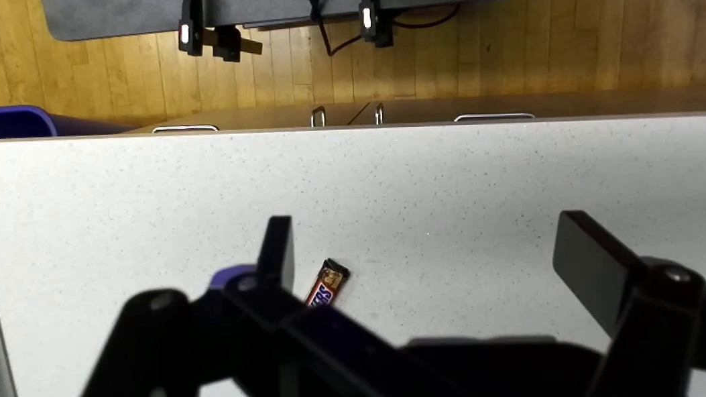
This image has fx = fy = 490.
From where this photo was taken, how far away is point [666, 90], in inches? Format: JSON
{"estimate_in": 50.5}
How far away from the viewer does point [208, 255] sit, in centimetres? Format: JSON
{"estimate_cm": 61.7}
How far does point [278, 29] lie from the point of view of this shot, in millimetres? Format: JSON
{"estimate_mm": 1363}
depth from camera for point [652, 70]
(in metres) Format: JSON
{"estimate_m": 1.289}
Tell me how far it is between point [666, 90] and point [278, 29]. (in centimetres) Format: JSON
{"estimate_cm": 103.9}
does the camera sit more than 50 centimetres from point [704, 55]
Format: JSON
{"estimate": true}
